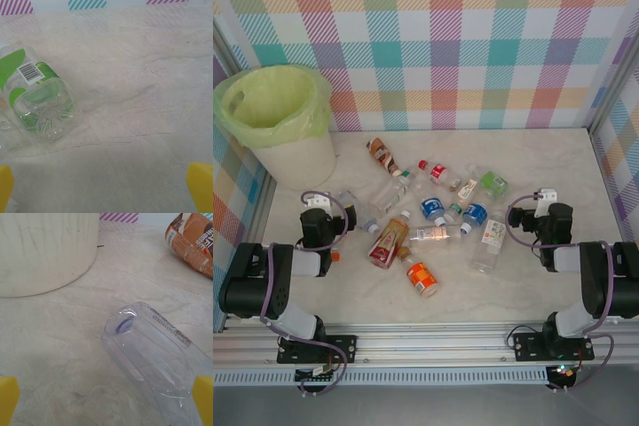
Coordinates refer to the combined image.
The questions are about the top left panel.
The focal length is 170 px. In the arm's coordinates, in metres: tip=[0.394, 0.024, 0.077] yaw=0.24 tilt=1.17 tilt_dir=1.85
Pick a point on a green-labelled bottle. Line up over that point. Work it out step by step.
Green-labelled bottle: pixel (33, 95)
Going straight down, the gripper lands at: (105, 202)
Error right in the image ~ -0.057 m
Error up in the image ~ 0.074 m
Image right, in the arm's axes = (cos(yaw), sin(yaw)) = (cos(0.24), sin(0.24)) = (0.971, 0.238)
Image up, in the arm's axes = (-sin(yaw), cos(yaw)) = (-0.238, 0.971)
Move = error right * image right + error up * image up = -0.057 * (0.971, 0.238) + 0.074 * (-0.238, 0.971) = (-0.073, 0.058) m
Target = tip + move = (0.394, 0.024) + (-0.073, 0.058) = (0.321, 0.082) m
Length of the move = sqrt((-0.073)**2 + 0.058**2) = 0.093 m
Lined up before moving (within 0.02 m)? 0.093 >= 0.02, so no
